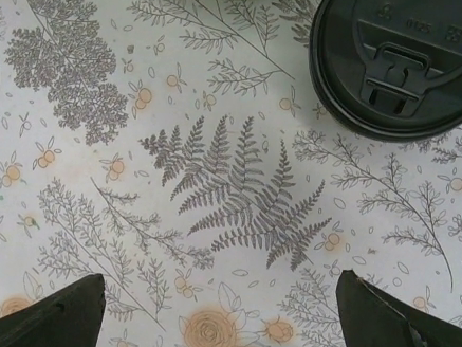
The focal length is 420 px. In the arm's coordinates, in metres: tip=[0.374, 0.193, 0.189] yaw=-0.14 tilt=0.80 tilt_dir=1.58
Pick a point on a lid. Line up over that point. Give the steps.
Lid: pixel (412, 48)
Where the gripper would land: (260, 235)
Gap right in the image: about 0.077 m
Gap up in the image: about 0.097 m
Image right, in the arm's axes = (cos(yaw), sin(yaw)) = (cos(-0.14), sin(-0.14)) = (0.990, -0.140)
Image up, in the arm's axes = (-sin(yaw), cos(yaw)) = (0.140, 0.990)
Move = gap right * image right + gap up * image up = 0.077 * (0.990, -0.140) + 0.097 * (0.140, 0.990) = (0.090, 0.085) m
New position = tip + move = (0.374, 0.193) + (0.090, 0.085) = (0.464, 0.278) m
Length of the move = sqrt(0.090^2 + 0.085^2) = 0.124 m
Lined up already (within 0.02 m)? 0.124 >= 0.02, so no
